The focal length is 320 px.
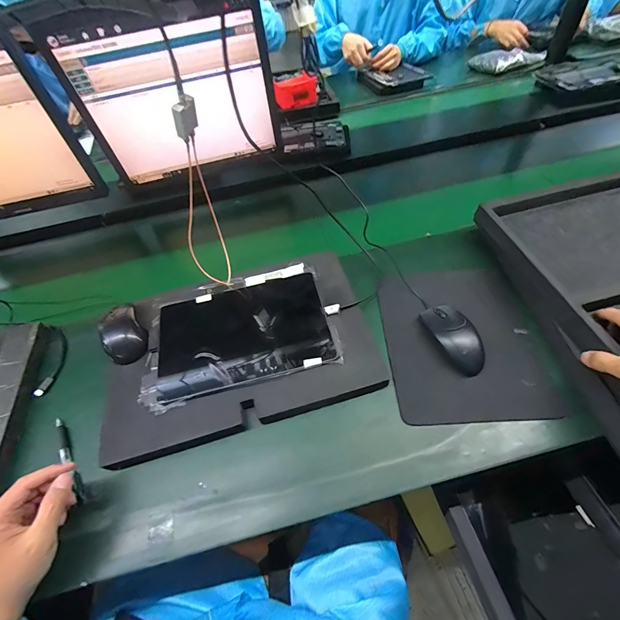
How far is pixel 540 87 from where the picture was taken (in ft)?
3.128

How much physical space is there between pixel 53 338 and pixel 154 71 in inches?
19.17

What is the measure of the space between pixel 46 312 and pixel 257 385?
41.8 cm

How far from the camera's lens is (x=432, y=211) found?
0.739m

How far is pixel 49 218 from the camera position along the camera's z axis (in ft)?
2.375

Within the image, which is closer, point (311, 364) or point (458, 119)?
point (311, 364)

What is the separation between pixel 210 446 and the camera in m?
0.424

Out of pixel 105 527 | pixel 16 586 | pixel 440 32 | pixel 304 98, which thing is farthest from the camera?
pixel 440 32

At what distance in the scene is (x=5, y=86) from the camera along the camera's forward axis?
524 millimetres

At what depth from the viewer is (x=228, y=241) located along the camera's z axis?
64.5 centimetres

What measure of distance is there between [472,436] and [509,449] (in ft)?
0.135

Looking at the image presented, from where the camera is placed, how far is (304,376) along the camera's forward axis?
17.29 inches

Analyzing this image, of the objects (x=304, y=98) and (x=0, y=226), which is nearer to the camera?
(x=0, y=226)

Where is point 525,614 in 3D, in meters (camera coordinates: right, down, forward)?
(0.331, 0.469, 0.498)

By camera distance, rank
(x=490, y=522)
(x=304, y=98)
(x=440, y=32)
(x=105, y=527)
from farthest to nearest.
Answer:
(x=440, y=32), (x=304, y=98), (x=490, y=522), (x=105, y=527)

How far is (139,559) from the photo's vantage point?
14.13 inches

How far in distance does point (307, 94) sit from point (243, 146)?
1.253ft

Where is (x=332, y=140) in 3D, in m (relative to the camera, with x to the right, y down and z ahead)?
(0.060, -0.454, 0.865)

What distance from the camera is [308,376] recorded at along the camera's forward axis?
0.439 metres

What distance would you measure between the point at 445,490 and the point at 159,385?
0.438m

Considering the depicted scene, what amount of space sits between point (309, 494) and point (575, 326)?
0.399 m

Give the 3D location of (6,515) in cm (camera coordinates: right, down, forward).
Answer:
(-30.1, 20.4, 32.0)

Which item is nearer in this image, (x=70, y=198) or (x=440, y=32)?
(x=70, y=198)
